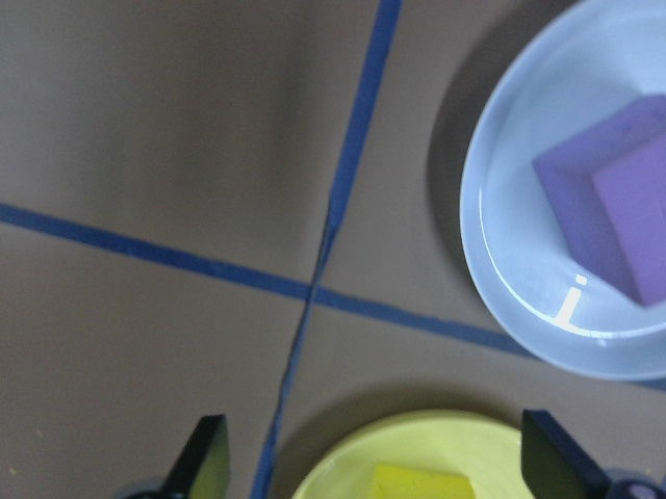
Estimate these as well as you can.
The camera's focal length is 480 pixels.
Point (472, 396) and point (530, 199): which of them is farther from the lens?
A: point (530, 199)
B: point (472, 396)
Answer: B
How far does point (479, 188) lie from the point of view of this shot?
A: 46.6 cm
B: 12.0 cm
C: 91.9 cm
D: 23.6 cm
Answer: D
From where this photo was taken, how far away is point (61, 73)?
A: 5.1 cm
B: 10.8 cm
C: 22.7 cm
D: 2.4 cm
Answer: C
